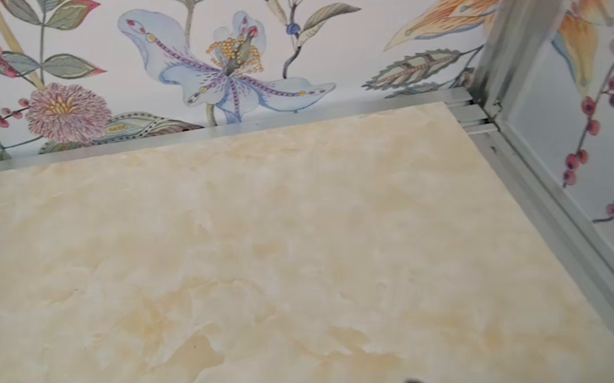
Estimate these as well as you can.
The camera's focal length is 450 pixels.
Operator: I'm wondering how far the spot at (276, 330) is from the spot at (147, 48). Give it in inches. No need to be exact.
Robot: 11
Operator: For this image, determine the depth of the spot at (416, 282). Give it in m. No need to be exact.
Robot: 0.39
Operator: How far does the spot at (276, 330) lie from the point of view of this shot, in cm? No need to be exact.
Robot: 35
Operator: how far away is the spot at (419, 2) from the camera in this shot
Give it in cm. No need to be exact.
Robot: 48
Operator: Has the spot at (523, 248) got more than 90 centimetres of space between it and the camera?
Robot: no
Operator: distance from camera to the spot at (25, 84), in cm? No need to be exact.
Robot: 40
